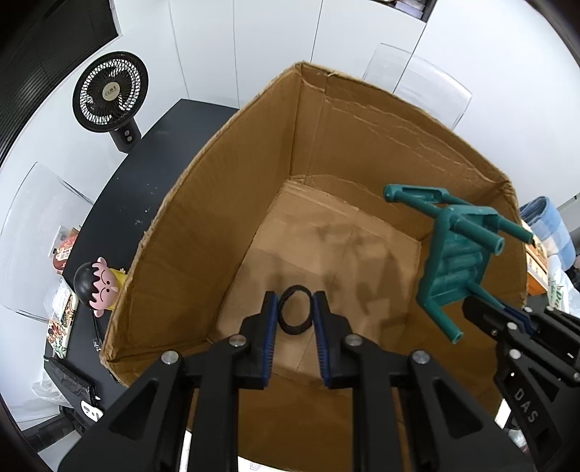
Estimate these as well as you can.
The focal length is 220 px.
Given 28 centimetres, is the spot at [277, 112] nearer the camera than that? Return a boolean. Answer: true
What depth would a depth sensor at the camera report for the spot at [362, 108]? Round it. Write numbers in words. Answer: twenty centimetres
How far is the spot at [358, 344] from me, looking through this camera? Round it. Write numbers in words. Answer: eight centimetres
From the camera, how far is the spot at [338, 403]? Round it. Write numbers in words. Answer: twenty-two centimetres
